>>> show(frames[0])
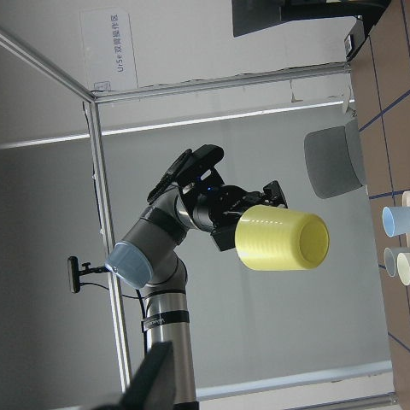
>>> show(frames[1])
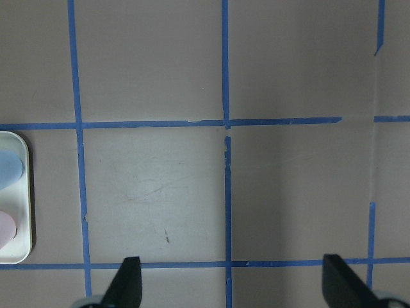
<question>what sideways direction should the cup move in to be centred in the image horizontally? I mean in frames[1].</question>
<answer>right</answer>
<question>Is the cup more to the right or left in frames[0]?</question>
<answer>right</answer>
